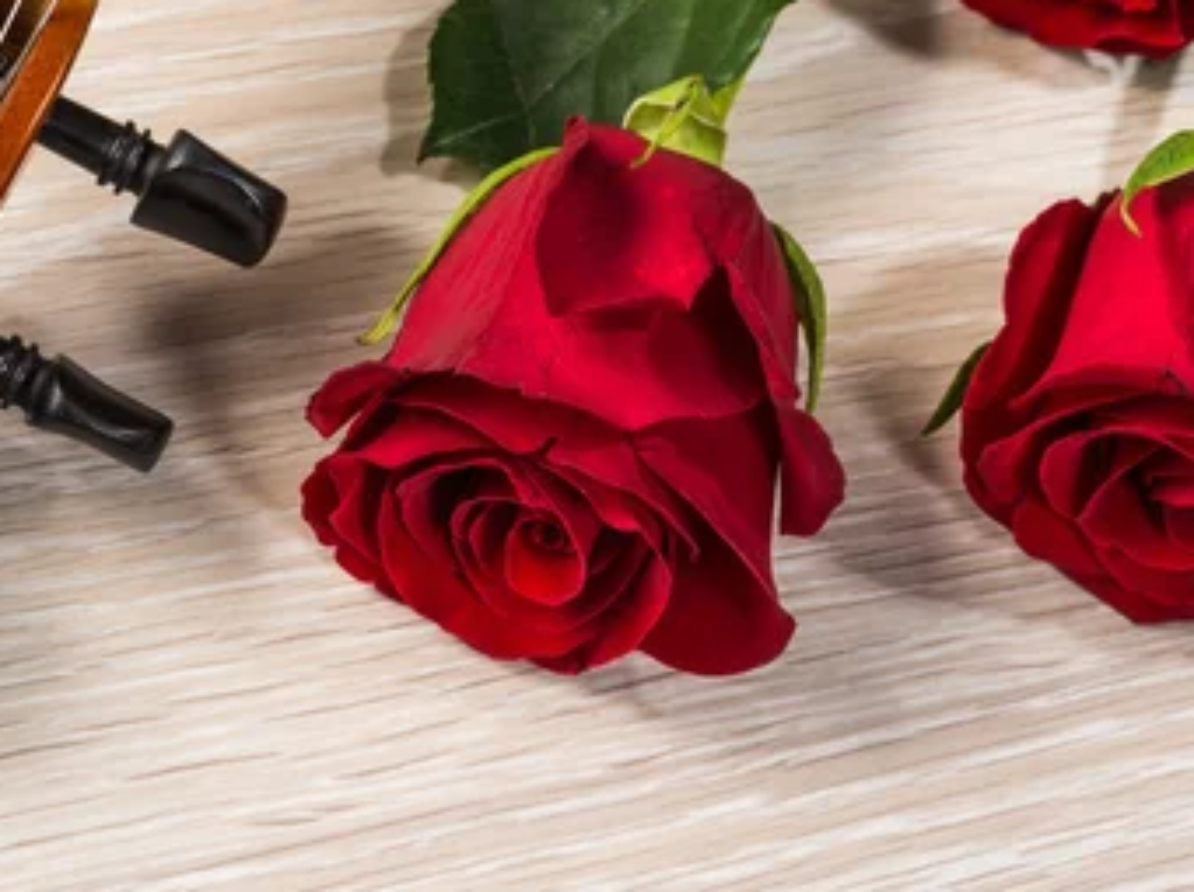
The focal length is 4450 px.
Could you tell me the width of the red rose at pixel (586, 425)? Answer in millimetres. 68 millimetres.
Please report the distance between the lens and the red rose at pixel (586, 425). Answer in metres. 0.559 metres.
